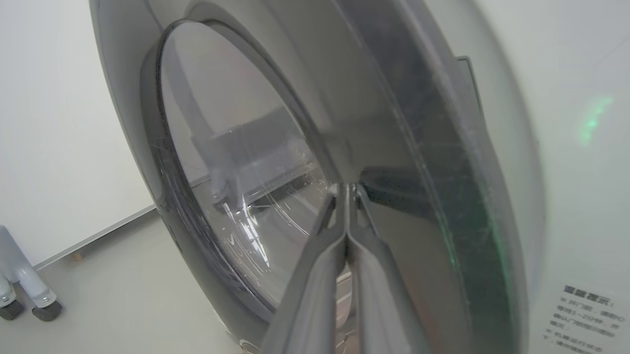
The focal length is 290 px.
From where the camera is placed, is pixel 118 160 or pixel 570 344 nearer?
pixel 570 344

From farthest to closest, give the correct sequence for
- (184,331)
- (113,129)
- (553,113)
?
(113,129) → (184,331) → (553,113)

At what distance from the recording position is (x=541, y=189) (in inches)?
4.32

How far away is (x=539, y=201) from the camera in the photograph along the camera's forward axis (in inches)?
4.43

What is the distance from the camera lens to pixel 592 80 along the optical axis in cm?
8.1

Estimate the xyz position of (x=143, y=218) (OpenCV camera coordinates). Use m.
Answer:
(-0.595, 0.146, 1.027)

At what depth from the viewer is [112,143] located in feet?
2.99

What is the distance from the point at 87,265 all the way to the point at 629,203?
3.628 ft

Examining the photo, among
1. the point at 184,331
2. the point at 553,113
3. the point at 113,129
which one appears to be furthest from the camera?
the point at 113,129

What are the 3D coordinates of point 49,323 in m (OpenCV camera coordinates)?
(-0.630, 0.347, 0.695)

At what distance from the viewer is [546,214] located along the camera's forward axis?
0.11 metres

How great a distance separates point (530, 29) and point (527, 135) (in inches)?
1.58

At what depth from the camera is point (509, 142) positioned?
0.11m

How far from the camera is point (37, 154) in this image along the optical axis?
78.6cm

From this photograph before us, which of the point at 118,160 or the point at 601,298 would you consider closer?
the point at 601,298

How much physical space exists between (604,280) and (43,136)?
110.6cm

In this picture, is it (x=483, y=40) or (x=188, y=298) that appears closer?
(x=483, y=40)

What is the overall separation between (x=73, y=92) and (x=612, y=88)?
1065 mm

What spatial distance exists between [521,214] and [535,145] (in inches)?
1.36

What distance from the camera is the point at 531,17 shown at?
0.279 ft

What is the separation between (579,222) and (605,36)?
0.07m

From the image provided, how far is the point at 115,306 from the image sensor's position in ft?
2.35

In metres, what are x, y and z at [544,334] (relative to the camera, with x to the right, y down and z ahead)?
(0.115, 0.079, 0.134)
